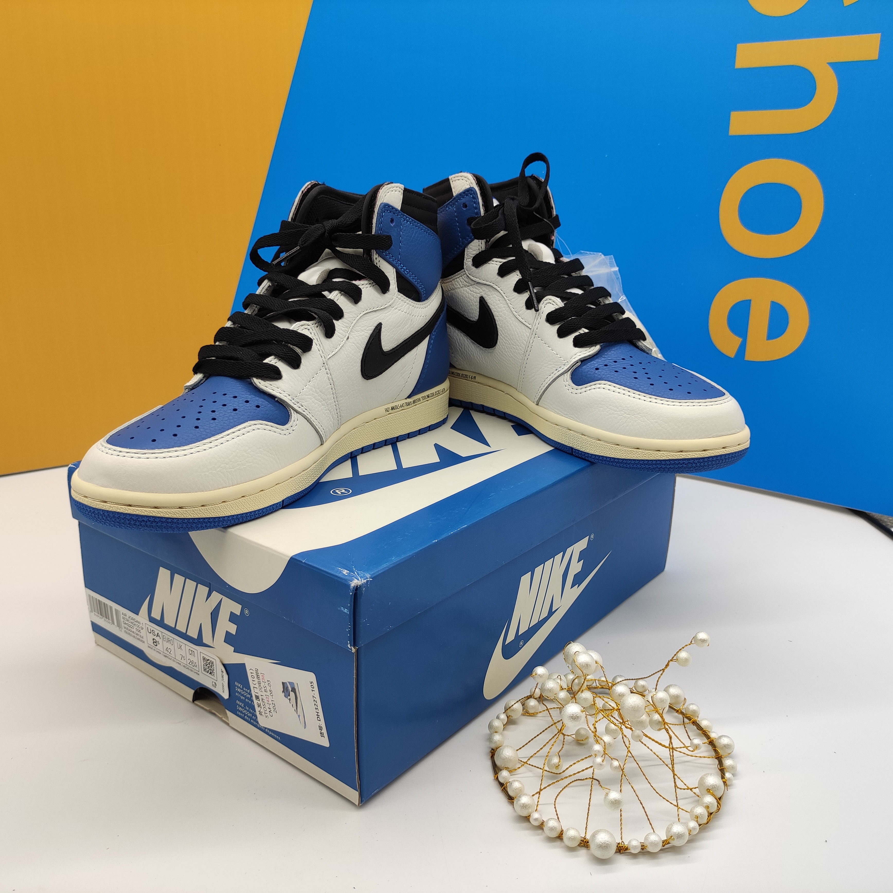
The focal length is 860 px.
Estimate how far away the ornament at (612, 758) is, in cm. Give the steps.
Opposite edges: (489, 745), (734, 745)
Physical span: about 12.7 cm
Span in the image = 734 - 489 = 245 px
Distance from the camera = focal length * physical span / span in the image = 860 * 12.7 / 245 = 44.6 cm
